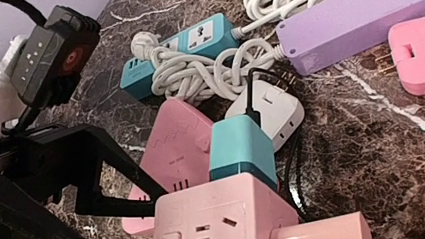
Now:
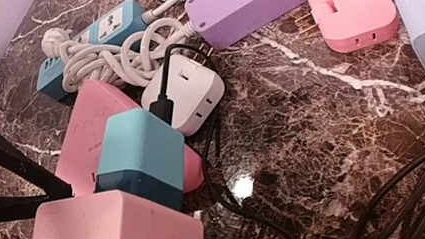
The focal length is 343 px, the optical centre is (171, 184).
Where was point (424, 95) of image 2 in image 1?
out of view
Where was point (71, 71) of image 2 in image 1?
[162, 76]
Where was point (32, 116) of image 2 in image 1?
[110, 110]
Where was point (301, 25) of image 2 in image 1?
[380, 63]
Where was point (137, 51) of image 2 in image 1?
[228, 66]
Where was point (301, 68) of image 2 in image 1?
[377, 104]
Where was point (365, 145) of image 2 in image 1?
out of view
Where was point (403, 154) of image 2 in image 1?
out of view
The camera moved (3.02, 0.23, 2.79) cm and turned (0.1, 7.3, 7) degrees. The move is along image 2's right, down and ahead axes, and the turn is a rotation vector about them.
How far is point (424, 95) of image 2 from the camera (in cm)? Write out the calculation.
Same point in image 1: out of view, so can't triangulate
Depth ≈ 16.5 cm
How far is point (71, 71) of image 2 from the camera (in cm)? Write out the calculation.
Same point in image 1: (162, 76)
Lens distortion: too large to triangulate
Depth ≈ 30.7 cm
